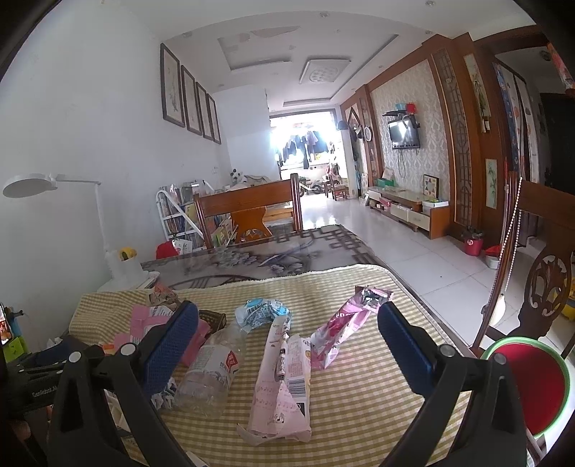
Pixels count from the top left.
Prompt: Using depth, how far is the spot at column 412, row 320 from the spot at column 382, row 285 in m?
Response: Measured in 3D, the distance from the spot at column 412, row 320 to the spot at column 382, row 285 is 0.11 m.

Prompt: Using depth, how far is the spot at column 440, row 280 from the spot at column 286, row 405 in m?
Response: Measured in 3D, the distance from the spot at column 440, row 280 to the spot at column 286, row 405 is 1.82 m.

Prompt: Using depth, how far is the spot at column 390, row 109 from the spot at column 324, row 129 in m?
Response: Measured in 3D, the distance from the spot at column 390, row 109 to the spot at column 324, row 129 is 2.31 m.

Prompt: What distance separates the spot at column 440, row 280 from the camera in m?
Response: In camera coordinates, the spot at column 440, row 280 has a depth of 1.48 m.

Prompt: The spot at column 324, row 129 and the spot at column 322, row 81: which is further from the camera?
Response: Of the pair the spot at column 324, row 129 and the spot at column 322, row 81, the one farther out is the spot at column 324, row 129.

Prompt: What distance separates the spot at column 390, row 109 from the camera in m?
Response: From the look of it, the spot at column 390, row 109 is 2.88 m from the camera.

Prompt: Are the camera and the spot at column 412, row 320 separated by more than 0.41 m? True or false?
Response: false

